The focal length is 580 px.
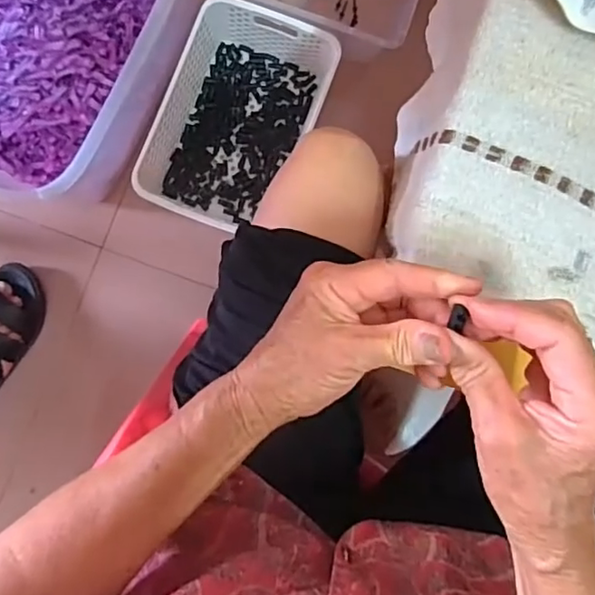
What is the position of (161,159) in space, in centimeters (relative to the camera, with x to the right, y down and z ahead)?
(-19.6, -20.1, 80.5)

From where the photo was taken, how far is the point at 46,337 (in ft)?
2.82

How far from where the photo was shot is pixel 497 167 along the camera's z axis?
39.3 centimetres

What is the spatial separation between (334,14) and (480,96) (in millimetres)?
573

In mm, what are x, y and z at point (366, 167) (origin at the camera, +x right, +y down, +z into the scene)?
(54, -104, 443)

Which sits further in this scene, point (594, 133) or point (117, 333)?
point (117, 333)

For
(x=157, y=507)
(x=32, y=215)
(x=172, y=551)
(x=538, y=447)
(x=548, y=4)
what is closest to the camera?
(x=538, y=447)

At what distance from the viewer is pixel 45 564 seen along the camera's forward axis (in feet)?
1.07

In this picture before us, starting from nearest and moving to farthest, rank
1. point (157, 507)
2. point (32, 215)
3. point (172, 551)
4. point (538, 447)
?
point (538, 447)
point (157, 507)
point (172, 551)
point (32, 215)

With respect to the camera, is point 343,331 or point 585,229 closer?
point 343,331

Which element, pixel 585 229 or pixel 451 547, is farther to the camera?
pixel 451 547

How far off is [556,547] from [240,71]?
2.477ft

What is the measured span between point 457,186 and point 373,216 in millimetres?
77

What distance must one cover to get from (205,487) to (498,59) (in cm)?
33.9

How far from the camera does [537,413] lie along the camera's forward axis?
30.1 cm

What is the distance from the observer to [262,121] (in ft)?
2.84

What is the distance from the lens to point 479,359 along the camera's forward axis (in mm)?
313

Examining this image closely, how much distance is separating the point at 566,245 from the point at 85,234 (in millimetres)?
681

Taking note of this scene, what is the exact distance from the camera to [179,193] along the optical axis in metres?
0.86

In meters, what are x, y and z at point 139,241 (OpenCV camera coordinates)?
(-0.243, -0.091, 0.874)

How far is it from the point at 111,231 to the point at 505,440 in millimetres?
703

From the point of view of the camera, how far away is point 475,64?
38.9 centimetres

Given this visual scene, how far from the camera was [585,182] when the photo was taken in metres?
0.40
